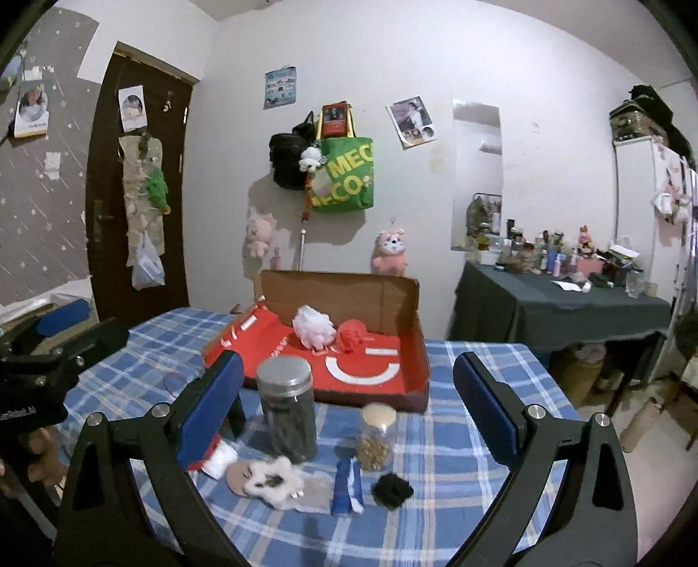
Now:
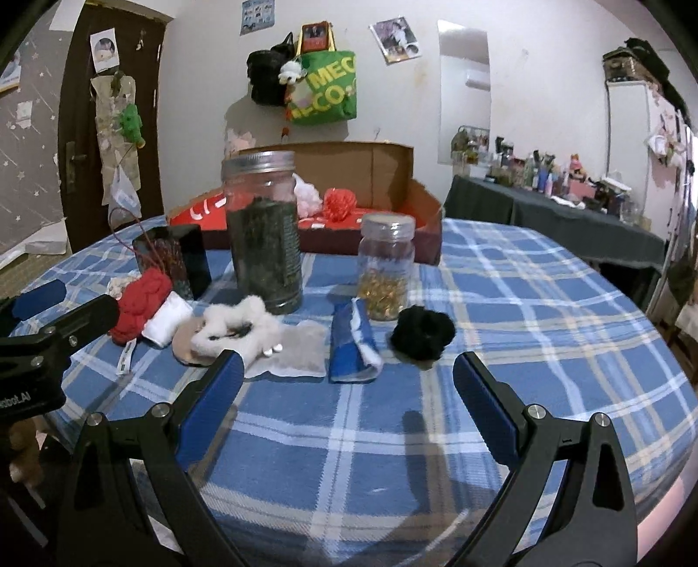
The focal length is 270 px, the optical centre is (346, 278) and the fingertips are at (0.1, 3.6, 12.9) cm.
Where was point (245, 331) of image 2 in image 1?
[279, 480]
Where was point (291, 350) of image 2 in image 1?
[309, 496]
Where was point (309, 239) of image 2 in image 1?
[323, 396]
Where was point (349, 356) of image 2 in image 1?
[345, 503]
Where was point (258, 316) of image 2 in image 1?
[287, 474]
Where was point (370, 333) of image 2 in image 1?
[359, 488]
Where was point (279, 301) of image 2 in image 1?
[300, 455]
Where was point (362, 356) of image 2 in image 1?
[352, 505]
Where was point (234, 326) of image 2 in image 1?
[271, 475]
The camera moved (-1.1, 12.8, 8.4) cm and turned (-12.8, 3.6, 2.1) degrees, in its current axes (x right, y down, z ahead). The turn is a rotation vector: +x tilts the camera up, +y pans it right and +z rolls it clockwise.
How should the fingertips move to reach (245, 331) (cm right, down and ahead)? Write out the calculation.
Match in image 1: (279, 480)
Lens distortion: too large to triangulate
Depth ≈ 17.5 cm
Right of the camera ≈ -7.0 cm
Down from the camera ≈ 3.7 cm
From the fingertips = (right, down, depth) - fingertips = (-7.0, 3.7, 17.5) - (0.1, 3.6, 12.9) = (-7.1, 0.1, 4.6) cm
Between the fingers? no
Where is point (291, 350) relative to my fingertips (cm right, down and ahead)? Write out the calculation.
Match in image 1: (309, 496)
Lens distortion: too large to triangulate
Depth ≈ 16.9 cm
Right of the camera ≈ -3.6 cm
Down from the camera ≈ 4.7 cm
From the fingertips = (right, down, depth) - fingertips = (-3.6, 4.7, 16.9) - (0.1, 3.6, 12.9) = (-3.7, 1.1, 4.0) cm
Between the fingers? no
